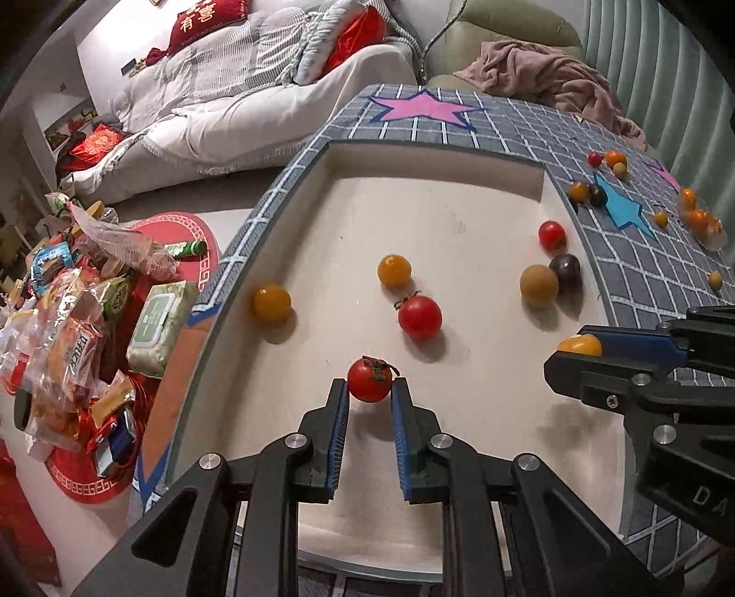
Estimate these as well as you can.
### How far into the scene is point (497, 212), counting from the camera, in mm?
Roughly 205 millimetres.

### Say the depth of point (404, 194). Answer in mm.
Roughly 221 millimetres.

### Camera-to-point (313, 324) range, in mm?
Roughly 160 millimetres.

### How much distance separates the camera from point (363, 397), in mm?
Roughly 116 millimetres.

